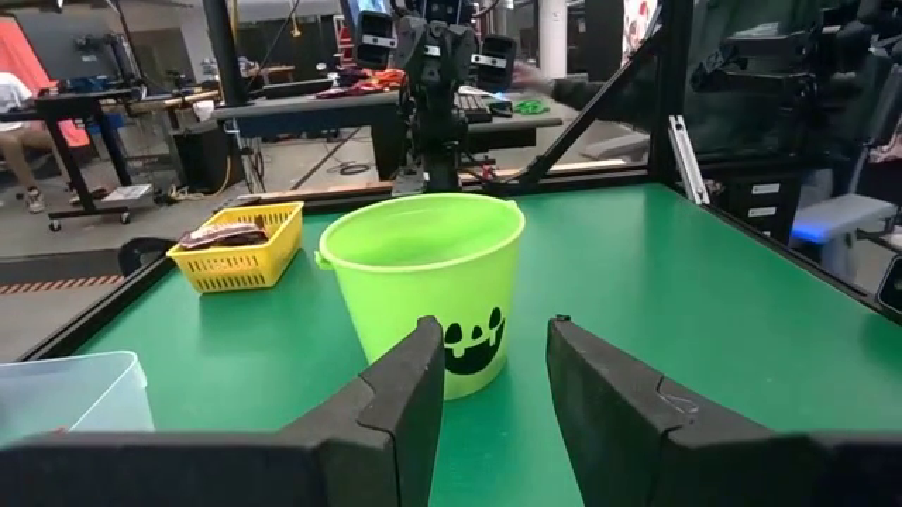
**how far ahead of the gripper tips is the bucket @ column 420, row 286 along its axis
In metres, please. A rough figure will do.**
0.16

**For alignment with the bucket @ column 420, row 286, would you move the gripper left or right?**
left

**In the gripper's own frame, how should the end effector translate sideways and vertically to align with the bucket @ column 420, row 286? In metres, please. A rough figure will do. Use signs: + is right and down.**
-0.03, 0.06

